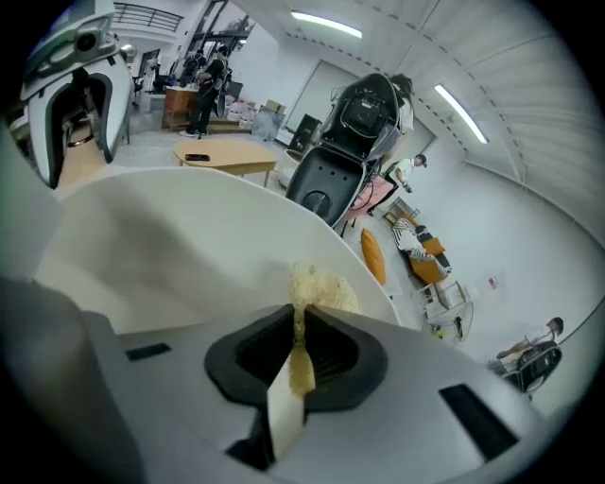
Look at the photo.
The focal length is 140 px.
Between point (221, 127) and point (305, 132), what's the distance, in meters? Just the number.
2.01
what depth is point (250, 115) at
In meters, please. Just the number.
3.06
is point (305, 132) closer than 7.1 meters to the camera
yes
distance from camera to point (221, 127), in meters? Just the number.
2.52
